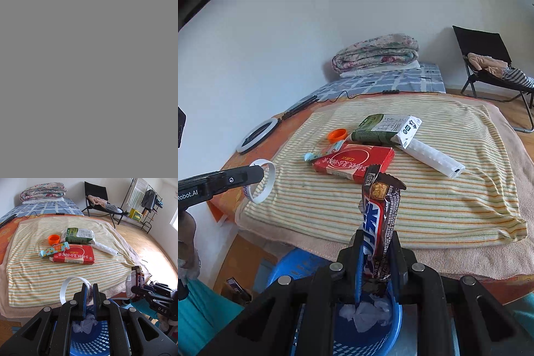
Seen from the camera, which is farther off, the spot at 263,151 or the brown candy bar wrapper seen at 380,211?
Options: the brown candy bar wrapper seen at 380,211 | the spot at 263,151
the spot at 263,151

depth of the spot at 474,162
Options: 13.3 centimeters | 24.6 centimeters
24.6 centimeters

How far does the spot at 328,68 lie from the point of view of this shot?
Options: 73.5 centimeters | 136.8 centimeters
136.8 centimeters

